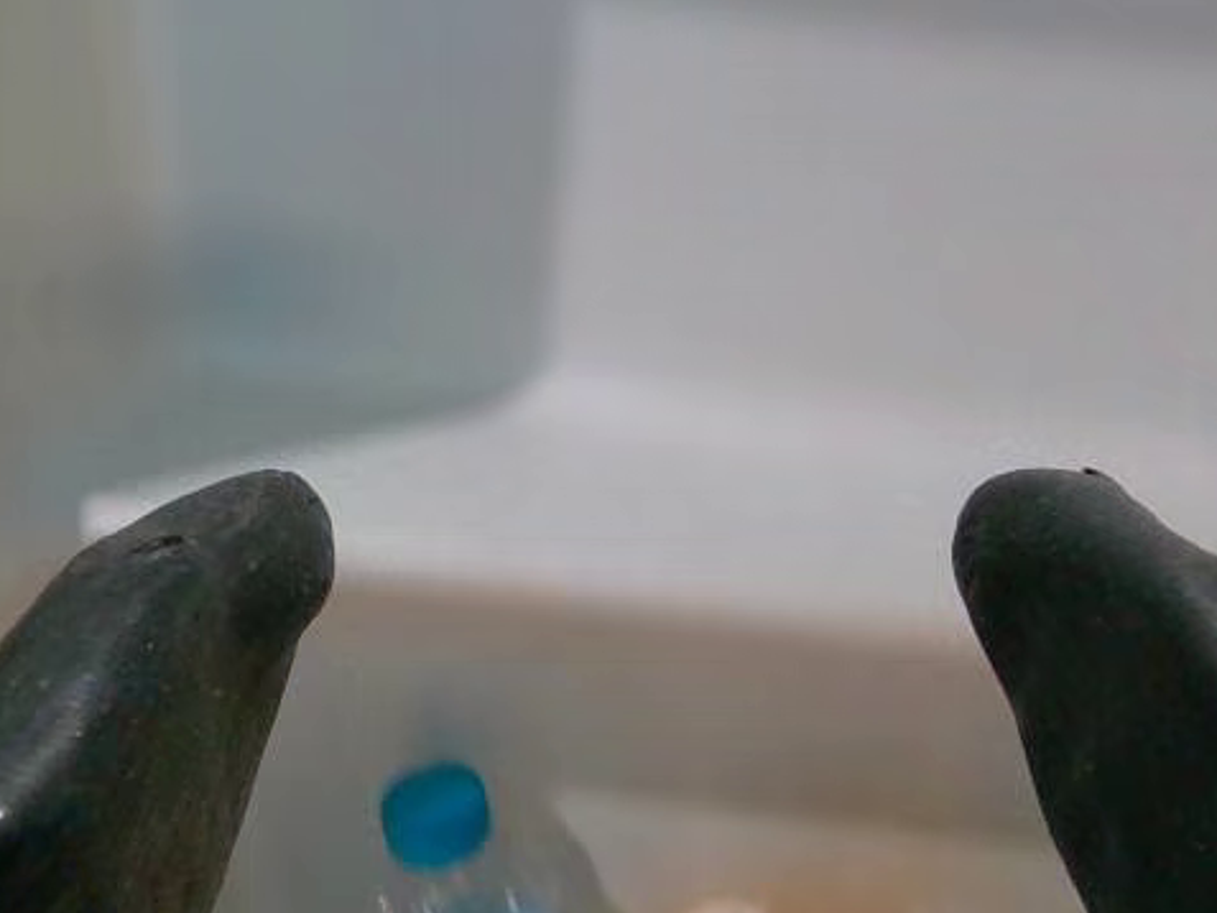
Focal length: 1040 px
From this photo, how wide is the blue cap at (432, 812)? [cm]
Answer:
2.9 cm
